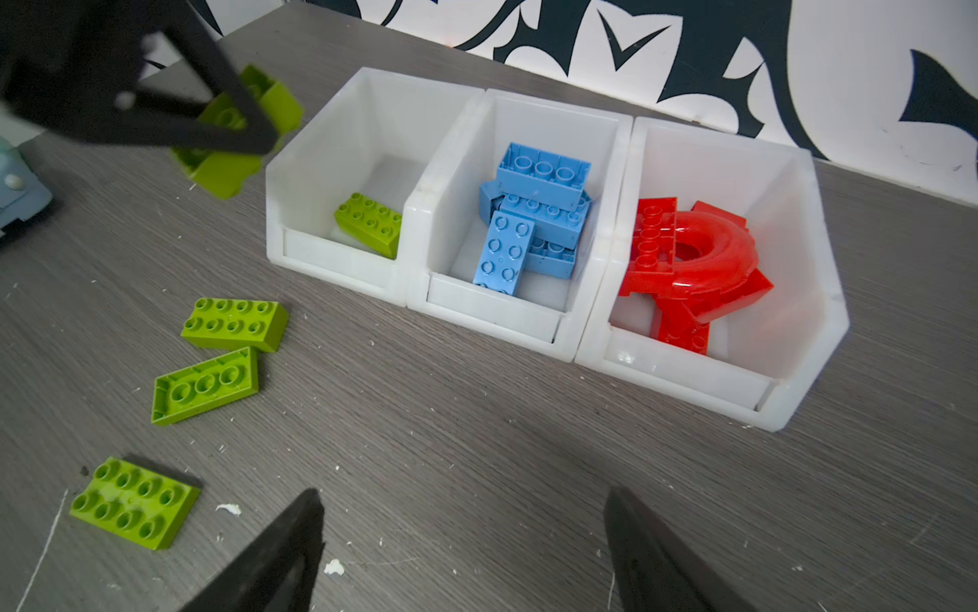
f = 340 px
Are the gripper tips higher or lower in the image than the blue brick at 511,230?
lower
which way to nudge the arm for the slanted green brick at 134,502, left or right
left
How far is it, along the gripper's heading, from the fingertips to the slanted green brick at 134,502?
7.4 centimeters
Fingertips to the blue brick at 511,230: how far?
19.1 centimeters
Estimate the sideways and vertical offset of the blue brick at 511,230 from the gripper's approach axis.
right by 3.4 centimeters; up by 2.2 centimeters
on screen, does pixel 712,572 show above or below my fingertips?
below
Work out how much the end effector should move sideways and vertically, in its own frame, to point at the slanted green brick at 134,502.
left by 19.8 centimeters; down by 10.2 centimeters
